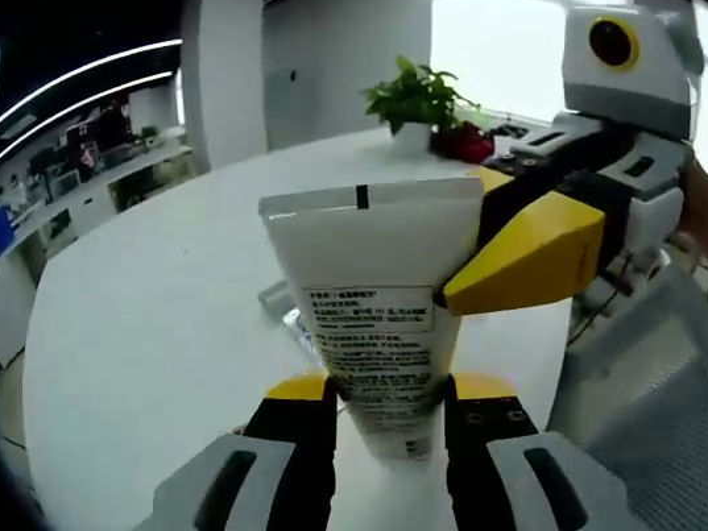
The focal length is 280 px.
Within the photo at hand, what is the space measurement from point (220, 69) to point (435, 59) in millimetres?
1897

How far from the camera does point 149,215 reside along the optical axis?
641mm

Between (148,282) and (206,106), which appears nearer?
(148,282)

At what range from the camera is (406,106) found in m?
0.787

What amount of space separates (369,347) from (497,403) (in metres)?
0.046

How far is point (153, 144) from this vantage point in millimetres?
3275

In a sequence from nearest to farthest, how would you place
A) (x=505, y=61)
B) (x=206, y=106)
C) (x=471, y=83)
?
(x=505, y=61) < (x=471, y=83) < (x=206, y=106)

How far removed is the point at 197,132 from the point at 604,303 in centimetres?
314.9

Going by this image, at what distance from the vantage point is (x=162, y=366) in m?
0.255

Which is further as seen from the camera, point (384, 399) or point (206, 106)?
point (206, 106)

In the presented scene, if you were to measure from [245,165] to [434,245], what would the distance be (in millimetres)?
1058

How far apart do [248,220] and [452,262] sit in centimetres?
54.3

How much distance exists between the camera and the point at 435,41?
167.6 cm

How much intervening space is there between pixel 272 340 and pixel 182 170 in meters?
3.448

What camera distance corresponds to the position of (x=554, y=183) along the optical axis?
3.50 inches

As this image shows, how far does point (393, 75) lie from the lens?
2.055 m

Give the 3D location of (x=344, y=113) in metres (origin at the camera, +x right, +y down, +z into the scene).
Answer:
(-0.121, -1.520, 2.531)

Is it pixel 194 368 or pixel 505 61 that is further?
pixel 505 61

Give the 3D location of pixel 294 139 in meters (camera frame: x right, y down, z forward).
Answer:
(-0.735, -1.495, 3.055)

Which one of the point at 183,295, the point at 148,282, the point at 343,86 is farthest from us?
the point at 343,86

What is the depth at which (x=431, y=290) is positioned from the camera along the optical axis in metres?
0.072

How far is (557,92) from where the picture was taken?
1.361 m

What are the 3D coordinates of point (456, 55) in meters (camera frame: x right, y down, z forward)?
(0.778, -1.676, 1.661)
